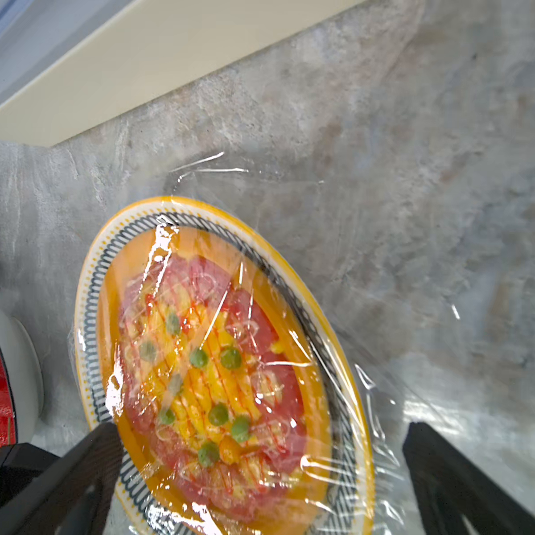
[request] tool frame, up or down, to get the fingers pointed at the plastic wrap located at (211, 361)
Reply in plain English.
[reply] For pointing at the plastic wrap located at (211, 361), the required vertical shift in the end effector's frame is down.
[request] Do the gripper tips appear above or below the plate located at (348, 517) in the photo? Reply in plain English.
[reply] In the photo, the gripper tips are above the plate located at (348, 517).
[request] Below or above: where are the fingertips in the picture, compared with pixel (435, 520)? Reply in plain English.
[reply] The fingertips appear above pixel (435, 520) in the picture.
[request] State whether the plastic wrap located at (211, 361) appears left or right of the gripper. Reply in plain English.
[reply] Relative to my fingers, the plastic wrap located at (211, 361) is on my left.
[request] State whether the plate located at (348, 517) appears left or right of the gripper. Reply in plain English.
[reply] Relative to my fingers, the plate located at (348, 517) is on my right.
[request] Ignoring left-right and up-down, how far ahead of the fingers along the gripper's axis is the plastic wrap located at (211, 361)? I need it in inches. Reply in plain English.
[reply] The along-axis distance from the fingertips to the plastic wrap located at (211, 361) works out to 2.2 inches.
